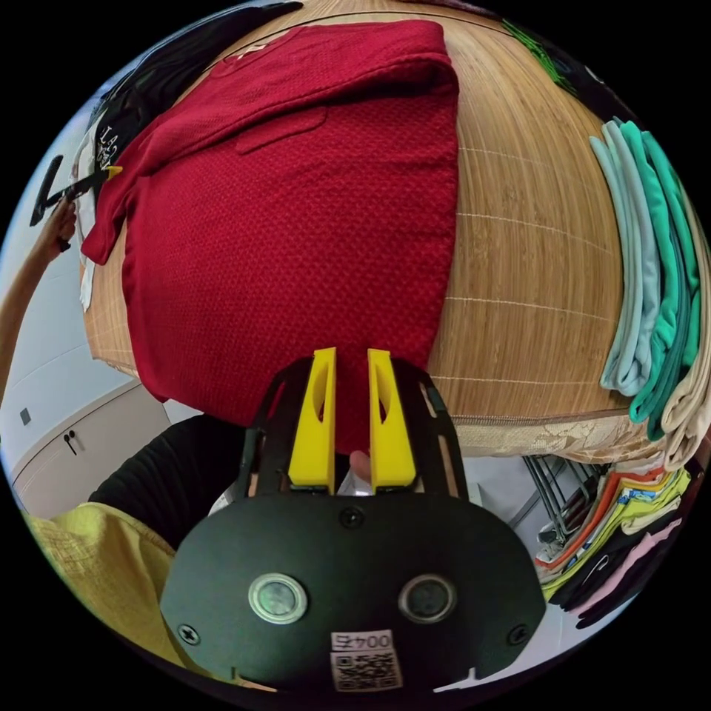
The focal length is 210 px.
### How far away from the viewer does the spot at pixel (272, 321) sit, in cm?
18.1 cm, roughly.

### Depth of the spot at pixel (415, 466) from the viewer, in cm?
It's roughly 6.3 cm from the lens.

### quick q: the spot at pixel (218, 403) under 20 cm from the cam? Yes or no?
no

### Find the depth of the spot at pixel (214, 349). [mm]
Roughly 212 mm.

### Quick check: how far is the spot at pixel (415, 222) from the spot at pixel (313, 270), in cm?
My estimate is 8.8 cm.

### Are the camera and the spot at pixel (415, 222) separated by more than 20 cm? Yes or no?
no

